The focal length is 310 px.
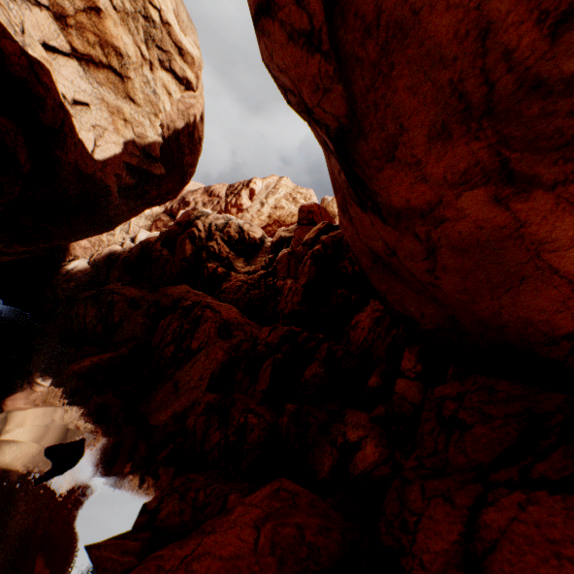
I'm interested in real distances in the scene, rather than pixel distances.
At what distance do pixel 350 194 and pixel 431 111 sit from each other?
4378 millimetres

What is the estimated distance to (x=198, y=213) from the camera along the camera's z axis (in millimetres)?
35154

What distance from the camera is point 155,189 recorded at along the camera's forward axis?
869 inches

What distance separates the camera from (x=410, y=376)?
1182 cm

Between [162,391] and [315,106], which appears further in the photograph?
[162,391]

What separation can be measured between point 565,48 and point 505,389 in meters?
6.72

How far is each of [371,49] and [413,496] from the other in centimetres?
806

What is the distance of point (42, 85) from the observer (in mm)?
10660

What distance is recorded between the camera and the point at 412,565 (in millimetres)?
5389

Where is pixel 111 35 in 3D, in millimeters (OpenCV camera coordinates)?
(-8669, -12461, 14983)

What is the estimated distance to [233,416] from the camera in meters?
14.2

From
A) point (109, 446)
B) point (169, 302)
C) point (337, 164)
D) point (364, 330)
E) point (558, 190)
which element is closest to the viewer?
point (558, 190)

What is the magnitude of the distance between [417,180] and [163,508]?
502 inches

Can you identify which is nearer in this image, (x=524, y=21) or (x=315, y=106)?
(x=524, y=21)

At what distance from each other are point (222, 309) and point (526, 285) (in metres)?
19.2

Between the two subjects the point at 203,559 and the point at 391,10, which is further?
the point at 203,559

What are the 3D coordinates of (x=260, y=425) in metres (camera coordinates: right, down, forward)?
(-1.18, 6.03, 13.70)

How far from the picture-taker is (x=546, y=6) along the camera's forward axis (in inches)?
134

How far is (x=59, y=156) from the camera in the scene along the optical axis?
43.7 ft

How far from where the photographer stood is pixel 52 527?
31.3 ft

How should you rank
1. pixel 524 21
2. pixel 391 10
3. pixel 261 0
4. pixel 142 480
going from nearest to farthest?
pixel 524 21, pixel 391 10, pixel 261 0, pixel 142 480

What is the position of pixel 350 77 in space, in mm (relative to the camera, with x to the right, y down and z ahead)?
(1050, -3488, 5081)

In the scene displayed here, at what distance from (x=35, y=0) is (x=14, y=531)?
61.4 ft
